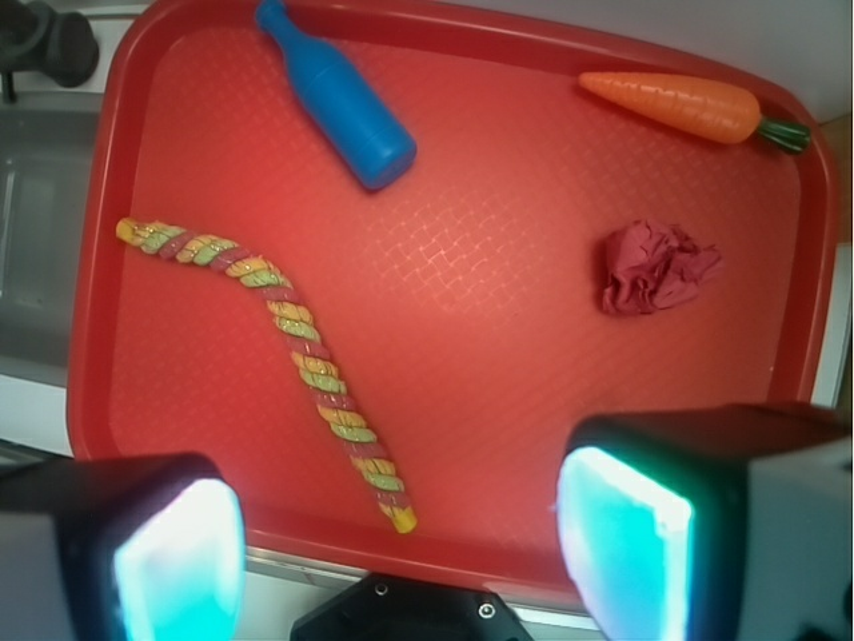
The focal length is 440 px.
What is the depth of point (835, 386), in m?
0.234
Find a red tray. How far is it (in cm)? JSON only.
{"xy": [451, 283], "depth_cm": 23.0}
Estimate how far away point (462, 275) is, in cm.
23.0
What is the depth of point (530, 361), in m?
0.233
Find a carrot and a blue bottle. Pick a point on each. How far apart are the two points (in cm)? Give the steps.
Carrot: pixel (713, 110), depth ≈ 20.3 cm
Blue bottle: pixel (344, 107), depth ≈ 20.3 cm
Gap across the image ≈ 18.0 cm
Depth gap = 20.3 − 20.3 = 0.0 cm
Total distance = √(gap across the image² + depth gap²) = √(18.0² + 0.0²) = 18.0 cm
